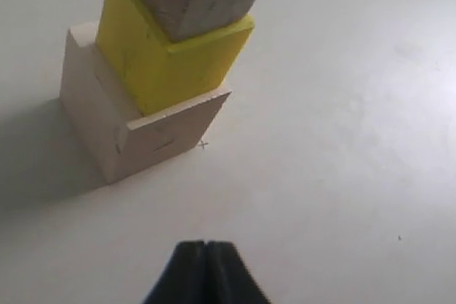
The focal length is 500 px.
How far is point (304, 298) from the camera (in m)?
0.365
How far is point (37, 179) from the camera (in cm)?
34.8
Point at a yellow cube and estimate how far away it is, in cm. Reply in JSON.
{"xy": [164, 73], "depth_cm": 26.7}
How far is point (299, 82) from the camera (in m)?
0.467
